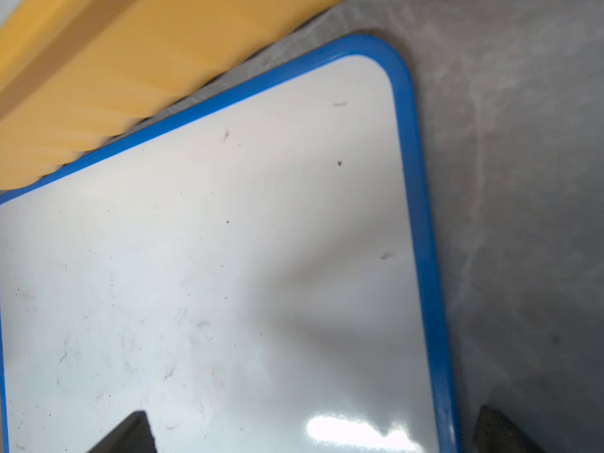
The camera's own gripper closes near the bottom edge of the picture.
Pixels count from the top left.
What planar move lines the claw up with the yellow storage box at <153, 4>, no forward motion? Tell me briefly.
About 3.8 cm to the left and 9.5 cm up.
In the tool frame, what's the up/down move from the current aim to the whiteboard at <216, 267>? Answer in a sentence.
It's 1.2 cm up.
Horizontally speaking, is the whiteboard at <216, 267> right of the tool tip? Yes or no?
No
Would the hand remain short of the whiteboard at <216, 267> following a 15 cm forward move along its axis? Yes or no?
No
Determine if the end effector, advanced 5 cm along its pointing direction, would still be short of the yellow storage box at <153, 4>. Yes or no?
No
